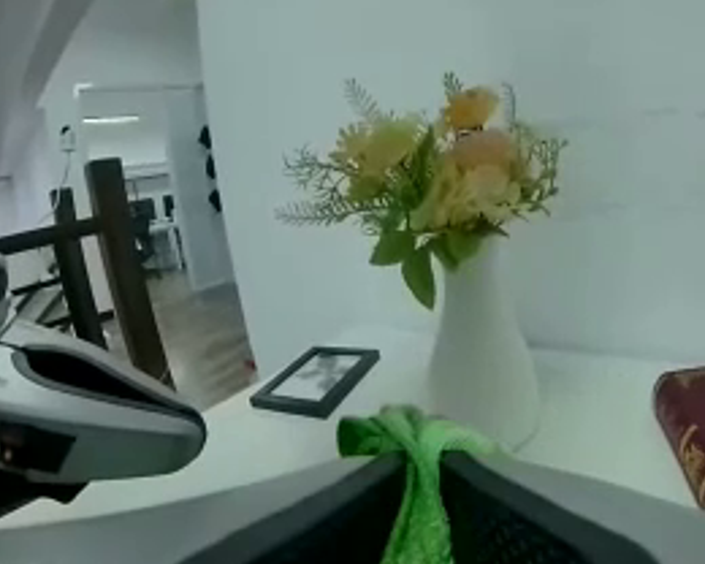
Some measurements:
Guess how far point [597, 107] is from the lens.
38.8 cm
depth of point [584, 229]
43.9 cm
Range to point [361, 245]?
69.0 cm
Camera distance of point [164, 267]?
536.8 cm
